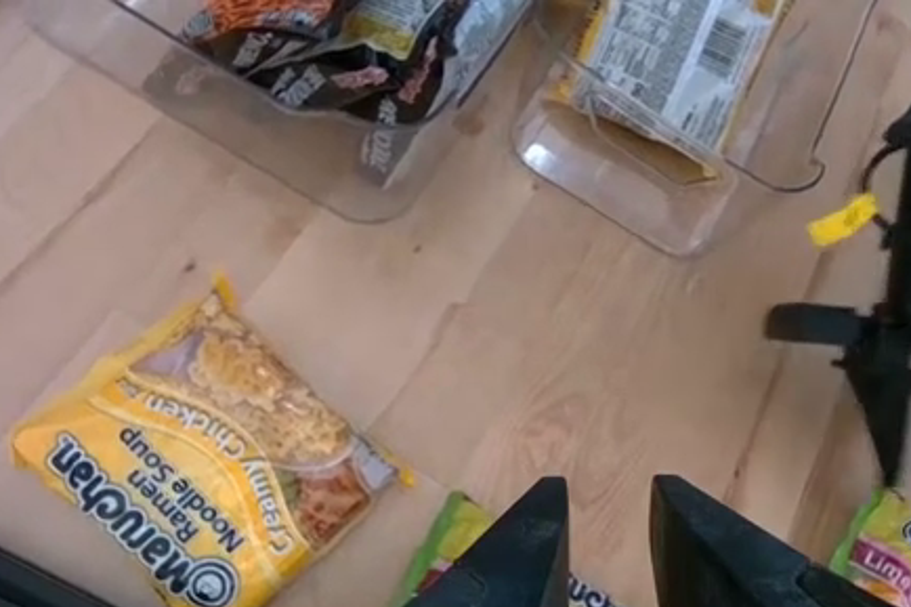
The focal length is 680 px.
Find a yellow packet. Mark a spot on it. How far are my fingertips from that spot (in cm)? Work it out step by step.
Where the fingertips would meet: at (620, 503), depth ≈ 11.0 cm
Yellow packet: at (196, 450), depth ≈ 29.2 cm
Ahead = object depth - fingertip depth = 29.2 - 11.0 = 18.2 cm
Right of the fingertips ≈ -16.6 cm
Down from the fingertips ≈ 0.9 cm
Straight-line distance = sqrt(ahead^2 + right^2 + down^2) = sqrt(18.2^2 + (-16.6)^2 + 0.9^2) = 24.6 cm
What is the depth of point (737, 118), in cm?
47.7
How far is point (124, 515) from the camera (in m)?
0.281
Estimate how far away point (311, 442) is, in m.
0.307
